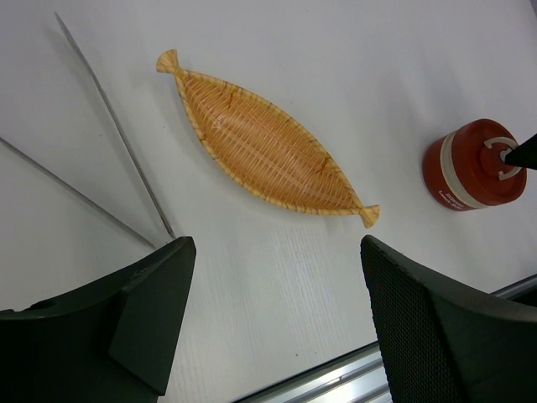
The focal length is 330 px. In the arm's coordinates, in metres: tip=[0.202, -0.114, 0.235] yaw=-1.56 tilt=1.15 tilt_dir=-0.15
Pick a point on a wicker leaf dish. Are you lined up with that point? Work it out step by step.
Wicker leaf dish: pixel (262, 147)
Where the gripper would land, going straight down: (209, 267)
Error right in the image ≈ 0.056 m
Error up in the image ≈ 0.143 m
Image right, in the arm's axes = (cos(yaw), sin(yaw)) = (cos(-1.56), sin(-1.56)) = (0.011, -1.000)
Image up, in the arm's axes = (-sin(yaw), cos(yaw)) = (1.000, 0.011)
Move = error right × image right + error up × image up = 0.056 × (0.011, -1.000) + 0.143 × (1.000, 0.011) = (0.144, -0.054) m
Target = tip + move = (0.202, -0.114) + (0.144, -0.054) = (0.346, -0.168) m
Length of the move = √(0.144² + (-0.054)²) = 0.154 m
Lined up (within 0.02 m)? 0.154 ≥ 0.02, so no
